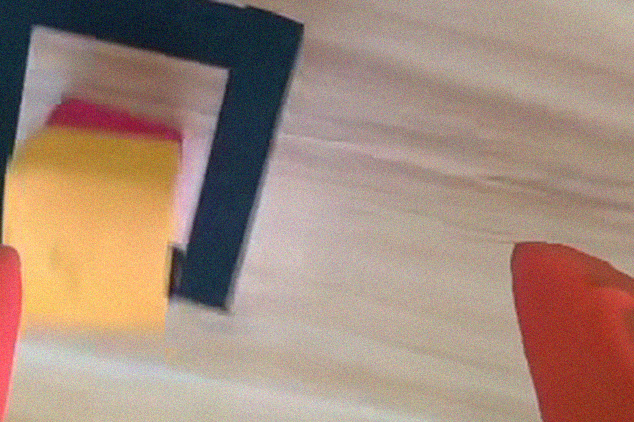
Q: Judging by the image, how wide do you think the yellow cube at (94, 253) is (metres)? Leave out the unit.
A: 0.04
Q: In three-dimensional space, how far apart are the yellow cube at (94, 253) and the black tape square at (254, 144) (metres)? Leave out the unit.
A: 0.09
